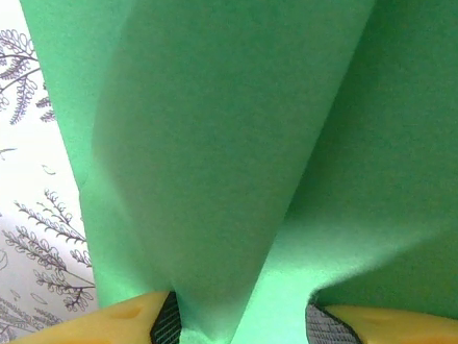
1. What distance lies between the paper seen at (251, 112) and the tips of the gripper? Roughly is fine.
5 centimeters
